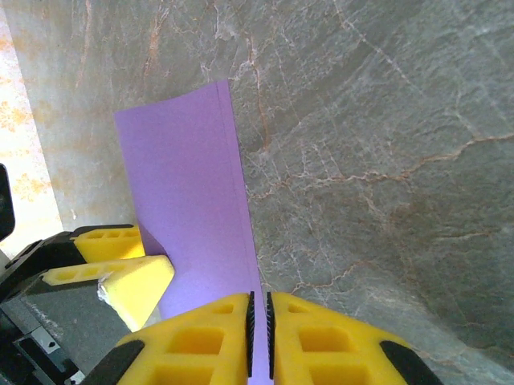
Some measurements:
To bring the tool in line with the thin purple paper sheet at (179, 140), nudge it left.
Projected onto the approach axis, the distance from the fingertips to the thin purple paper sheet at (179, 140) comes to 9.2 cm.
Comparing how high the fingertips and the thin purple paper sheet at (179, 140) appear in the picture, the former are lower.
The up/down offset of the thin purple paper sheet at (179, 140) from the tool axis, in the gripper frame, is 2.3 cm up.
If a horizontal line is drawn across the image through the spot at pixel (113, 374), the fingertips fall above it.
